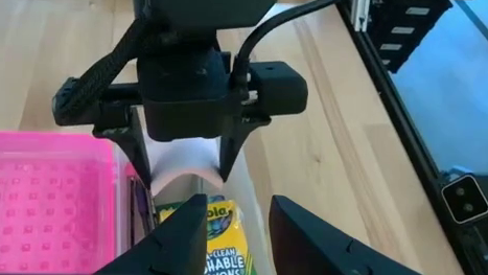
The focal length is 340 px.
[request] What is the forward (approach-axis) distance from the jaw tips to the crayon box at x=222, y=265? Answer in metres.
[reply] Approximately 0.142 meters.
[request] Using the camera on the wrist, should the hand be nudged up or down to point right at the crayon box at x=222, y=265?
[reply] Down.
